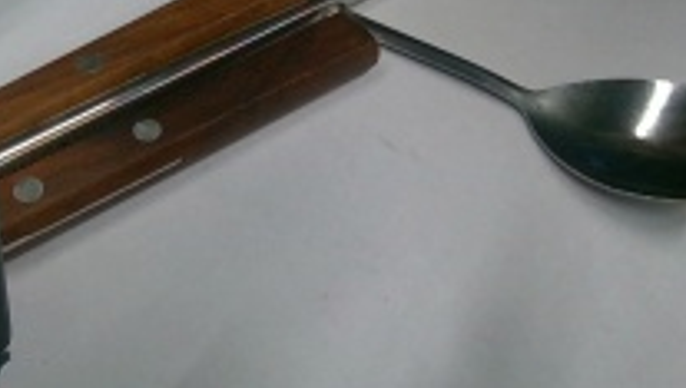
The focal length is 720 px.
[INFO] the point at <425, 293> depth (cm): 14.8
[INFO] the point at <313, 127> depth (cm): 16.8
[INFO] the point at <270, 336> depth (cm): 13.7
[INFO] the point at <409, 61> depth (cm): 18.5
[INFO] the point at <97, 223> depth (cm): 14.5
